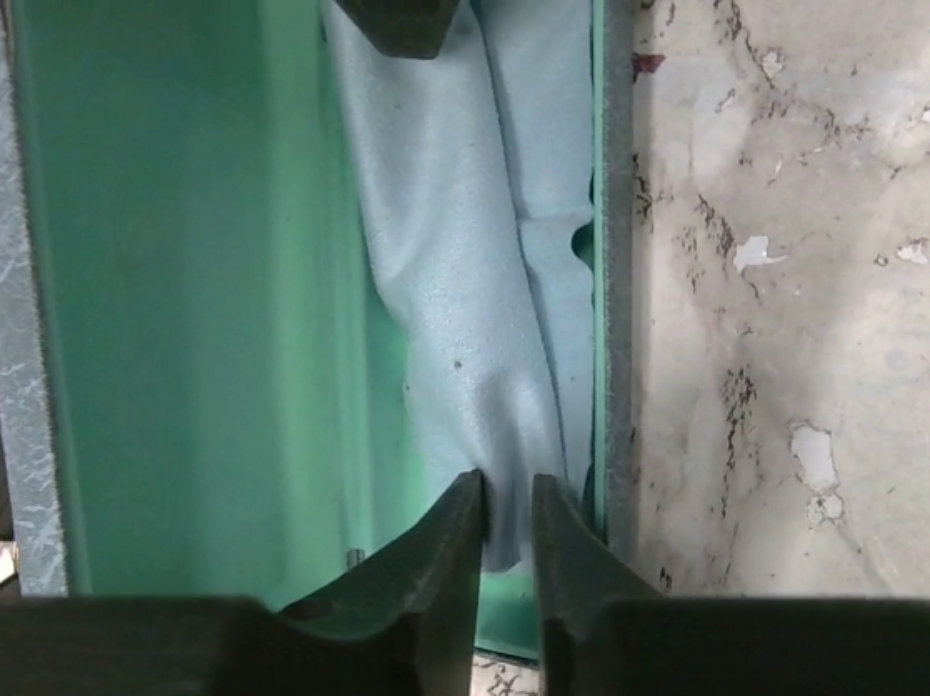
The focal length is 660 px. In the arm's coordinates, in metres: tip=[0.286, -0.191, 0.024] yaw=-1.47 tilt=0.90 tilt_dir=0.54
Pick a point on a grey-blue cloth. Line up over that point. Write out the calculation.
Grey-blue cloth: pixel (470, 140)
Spot straight below the gripper: (507, 490)
Error right in the picture ≈ -0.003 m
Error up in the picture ≈ 0.076 m
Picture right, in the arm's axes = (cos(yaw), sin(yaw)) = (cos(-1.47), sin(-1.47)) = (0.101, -0.995)
Picture up, in the arm's axes = (-sin(yaw), cos(yaw)) = (0.995, 0.101)
Move = error right × picture right + error up × picture up = -0.003 × (0.101, -0.995) + 0.076 × (0.995, 0.101) = (0.075, 0.011) m
Goal = tip + move = (0.286, -0.191) + (0.075, 0.011) = (0.361, -0.180) m
Distance to move = √(0.075² + 0.011²) = 0.076 m
Already lined up (within 0.02 m)? 0.076 ≥ 0.02, so no
